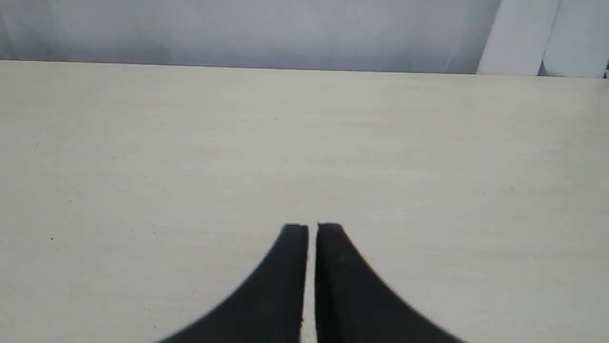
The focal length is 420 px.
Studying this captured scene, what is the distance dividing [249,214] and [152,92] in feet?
0.98

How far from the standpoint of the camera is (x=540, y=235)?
38.1cm

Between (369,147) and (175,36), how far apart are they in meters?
0.39

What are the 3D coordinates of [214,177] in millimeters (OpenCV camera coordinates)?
(-93, 17, 435)

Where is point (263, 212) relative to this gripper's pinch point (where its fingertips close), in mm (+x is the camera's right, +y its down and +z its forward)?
(-41, 21, 272)

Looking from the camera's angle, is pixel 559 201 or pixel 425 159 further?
pixel 425 159

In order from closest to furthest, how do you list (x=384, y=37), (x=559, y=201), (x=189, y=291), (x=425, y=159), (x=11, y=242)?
(x=189, y=291)
(x=11, y=242)
(x=559, y=201)
(x=425, y=159)
(x=384, y=37)

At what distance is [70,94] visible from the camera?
22.84 inches

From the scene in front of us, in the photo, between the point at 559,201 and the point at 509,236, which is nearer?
the point at 509,236

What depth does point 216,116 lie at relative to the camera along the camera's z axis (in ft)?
1.79

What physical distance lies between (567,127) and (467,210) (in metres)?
0.25

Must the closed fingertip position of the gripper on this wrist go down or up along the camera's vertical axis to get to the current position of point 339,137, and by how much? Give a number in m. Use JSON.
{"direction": "up", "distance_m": 0.054}

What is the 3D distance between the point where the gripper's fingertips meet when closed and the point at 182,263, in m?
0.24

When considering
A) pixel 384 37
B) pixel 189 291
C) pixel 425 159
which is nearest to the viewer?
pixel 189 291

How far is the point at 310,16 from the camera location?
0.67 metres

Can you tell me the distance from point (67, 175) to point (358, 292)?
0.43 meters

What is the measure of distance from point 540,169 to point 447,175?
0.11 metres

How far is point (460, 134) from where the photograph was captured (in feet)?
1.73

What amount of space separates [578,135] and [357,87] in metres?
0.29

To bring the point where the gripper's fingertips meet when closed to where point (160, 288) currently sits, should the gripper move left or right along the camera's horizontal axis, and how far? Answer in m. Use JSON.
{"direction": "left", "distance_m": 0.110}

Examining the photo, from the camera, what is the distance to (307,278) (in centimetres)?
10.3

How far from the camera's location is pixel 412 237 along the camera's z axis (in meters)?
0.37

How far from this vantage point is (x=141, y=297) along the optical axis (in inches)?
12.23

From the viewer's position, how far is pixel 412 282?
1.086ft

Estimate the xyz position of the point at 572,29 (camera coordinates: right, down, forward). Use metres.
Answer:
(0.405, -0.200, 0.649)

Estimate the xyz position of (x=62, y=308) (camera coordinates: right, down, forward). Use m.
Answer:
(-0.170, 0.104, 0.300)

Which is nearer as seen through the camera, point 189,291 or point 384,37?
point 189,291
